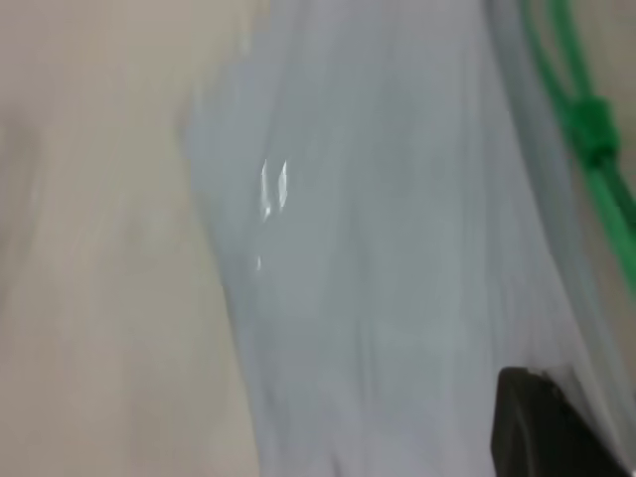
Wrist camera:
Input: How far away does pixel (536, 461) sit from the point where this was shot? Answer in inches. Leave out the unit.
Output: 3.4
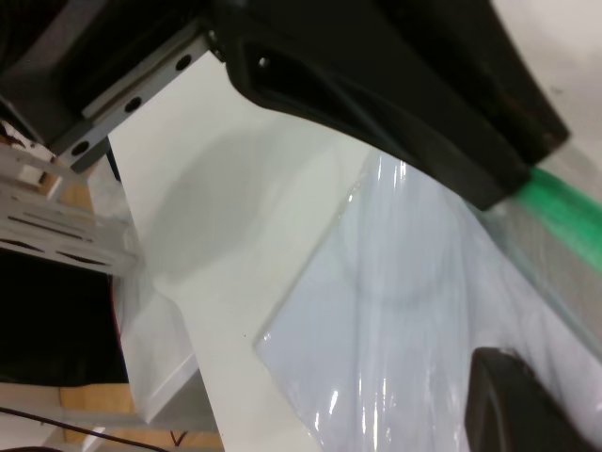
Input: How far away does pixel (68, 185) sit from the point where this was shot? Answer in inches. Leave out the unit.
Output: 57.0
